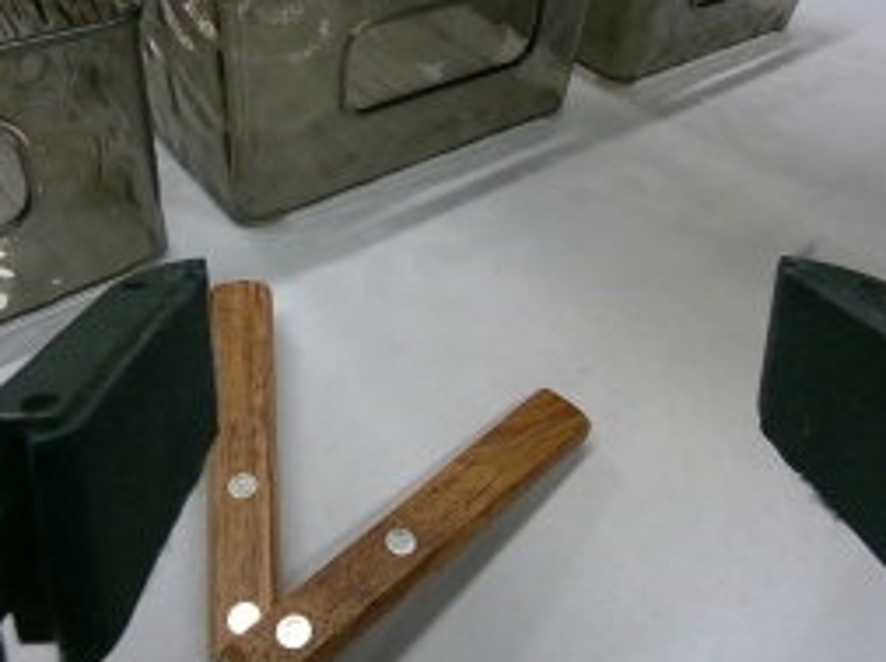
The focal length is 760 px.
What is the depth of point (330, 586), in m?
0.139
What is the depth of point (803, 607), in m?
0.163
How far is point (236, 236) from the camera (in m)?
0.236
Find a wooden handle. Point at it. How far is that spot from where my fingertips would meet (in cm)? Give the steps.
Where the fingertips would meet: at (495, 299), depth ≈ 11.4 cm
Wooden handle: at (418, 537), depth ≈ 15.0 cm
Ahead = object depth − fingertip depth = 15.0 − 11.4 = 3.6 cm
Right of the fingertips ≈ -1.2 cm
Down from the fingertips ≈ 4.9 cm
Straight-line distance = √(ahead² + right² + down²) = √(3.6² + (-1.2)² + 4.9²) = 6.2 cm
